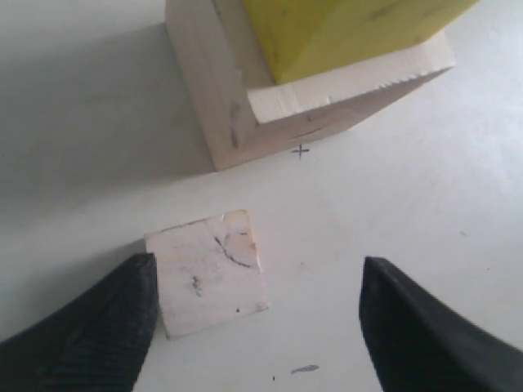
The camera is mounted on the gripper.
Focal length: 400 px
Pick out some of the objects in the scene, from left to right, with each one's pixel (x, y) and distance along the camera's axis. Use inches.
- pale wooden block: [210, 273], 5.9 in
- pale wooden block: [243, 116], 5.2 in
- yellow block: [298, 39], 4.1 in

